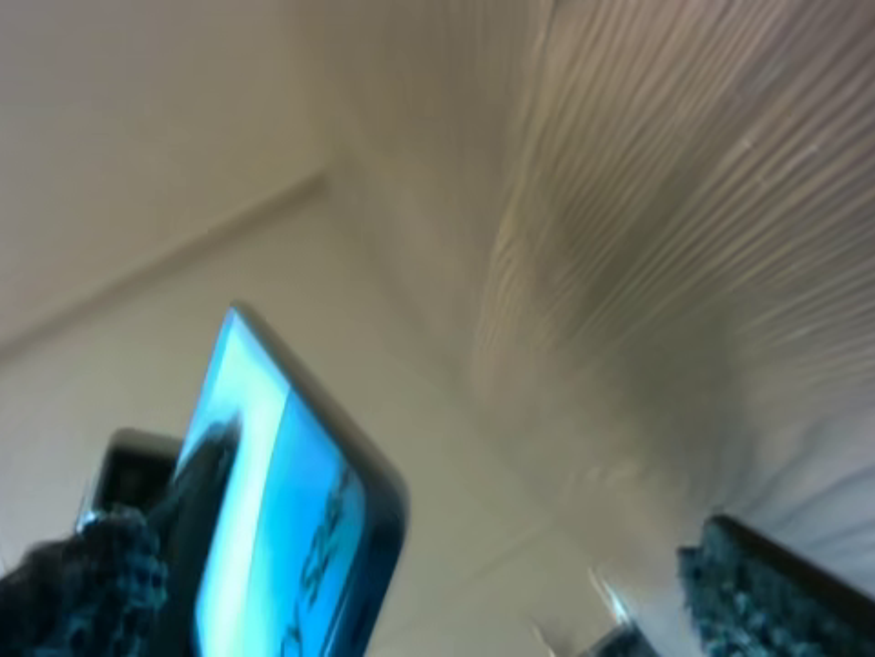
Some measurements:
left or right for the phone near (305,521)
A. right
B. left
B.
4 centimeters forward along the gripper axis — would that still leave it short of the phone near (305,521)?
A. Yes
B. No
B.
